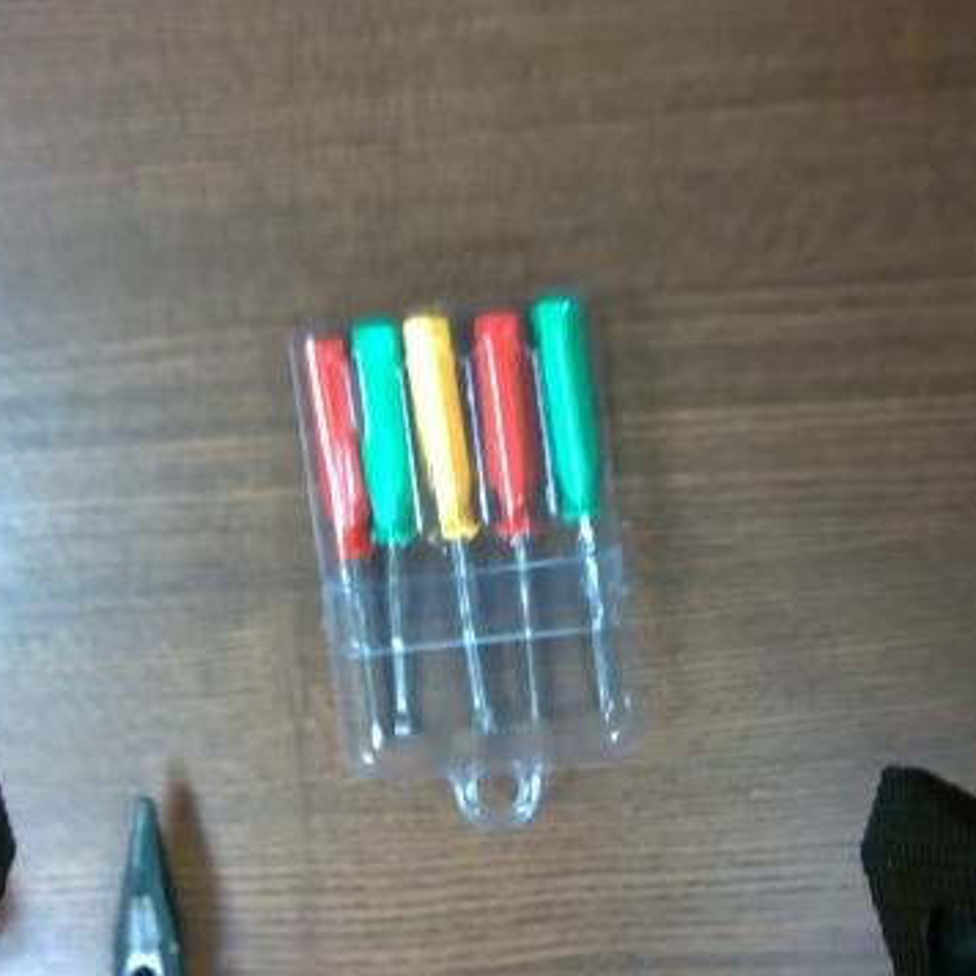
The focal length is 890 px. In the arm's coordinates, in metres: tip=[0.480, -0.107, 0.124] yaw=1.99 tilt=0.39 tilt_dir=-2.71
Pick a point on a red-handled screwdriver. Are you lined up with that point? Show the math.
Red-handled screwdriver: pixel (505, 371)
Spot straight below the gripper: (445, 599)
Offset right in the image ≈ 0.014 m
Offset up in the image ≈ 0.056 m
Image right, in the arm's axes = (cos(yaw), sin(yaw)) = (cos(1.99), sin(1.99)) = (-0.407, 0.913)
Image up, in the arm's axes = (-sin(yaw), cos(yaw)) = (-0.913, -0.407)
Move = offset right × image right + offset up × image up = 0.014 × (-0.407, 0.913) + 0.056 × (-0.913, -0.407) = (-0.057, -0.010) m
New position = tip + move = (0.480, -0.107) + (-0.057, -0.010) = (0.423, -0.117) m
Distance to move = √((-0.057)² + (-0.010)²) = 0.058 m
Lined up (within 0.02 m)? 0.058 ≥ 0.02, so no
